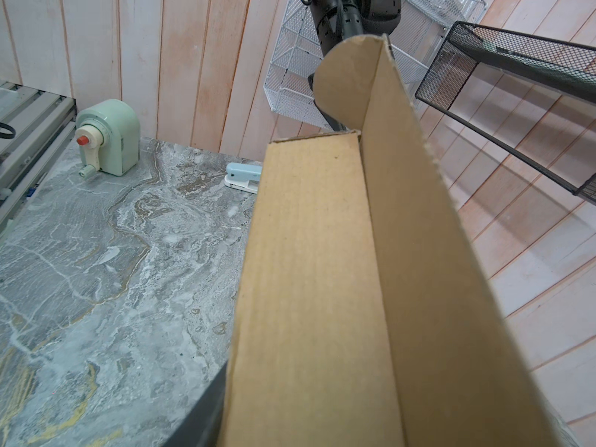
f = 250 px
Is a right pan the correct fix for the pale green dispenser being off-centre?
no

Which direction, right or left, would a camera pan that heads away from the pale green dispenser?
right

